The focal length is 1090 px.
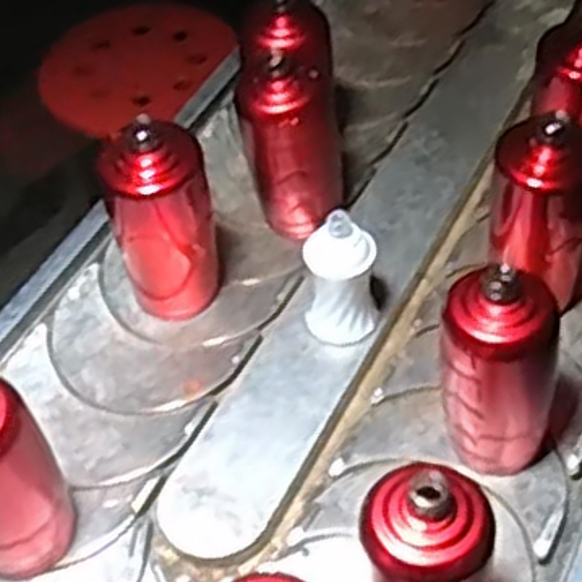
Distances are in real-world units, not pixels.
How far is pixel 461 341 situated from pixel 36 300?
1.368ft

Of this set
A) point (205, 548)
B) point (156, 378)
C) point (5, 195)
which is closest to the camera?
point (205, 548)

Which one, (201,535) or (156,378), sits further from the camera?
(156,378)

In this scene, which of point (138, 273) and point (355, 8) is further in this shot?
point (355, 8)

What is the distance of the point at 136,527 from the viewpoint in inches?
32.66

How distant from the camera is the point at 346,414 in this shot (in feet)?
2.89

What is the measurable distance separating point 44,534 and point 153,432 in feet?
0.42

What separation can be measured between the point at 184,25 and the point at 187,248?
89.4 centimetres

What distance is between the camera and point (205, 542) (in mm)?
816

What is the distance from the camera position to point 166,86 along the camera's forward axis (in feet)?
5.42

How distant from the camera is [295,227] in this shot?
40.09 inches

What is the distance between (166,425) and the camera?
2.915ft

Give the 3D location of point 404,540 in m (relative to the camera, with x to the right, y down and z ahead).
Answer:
(0.066, 0.145, 0.639)

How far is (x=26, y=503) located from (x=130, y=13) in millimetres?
1154

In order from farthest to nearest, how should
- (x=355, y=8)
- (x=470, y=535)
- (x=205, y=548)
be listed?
(x=355, y=8)
(x=205, y=548)
(x=470, y=535)

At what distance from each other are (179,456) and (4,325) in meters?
0.22

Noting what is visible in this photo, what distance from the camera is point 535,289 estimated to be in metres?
0.74

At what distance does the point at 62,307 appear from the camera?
975 mm

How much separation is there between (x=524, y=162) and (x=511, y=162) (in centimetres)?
1.1

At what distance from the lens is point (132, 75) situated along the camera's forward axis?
1645 mm

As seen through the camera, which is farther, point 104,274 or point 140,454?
point 104,274

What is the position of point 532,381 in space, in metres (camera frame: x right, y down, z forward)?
(0.178, 0.067, 0.797)

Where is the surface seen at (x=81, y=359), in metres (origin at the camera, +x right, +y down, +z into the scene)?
(-0.179, 0.058, 0.947)
